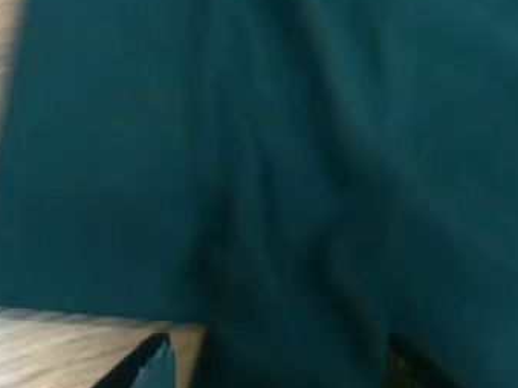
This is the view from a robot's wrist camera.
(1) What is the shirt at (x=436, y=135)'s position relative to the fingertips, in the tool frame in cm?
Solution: Right by 6 cm, then up by 1 cm, then forward by 10 cm
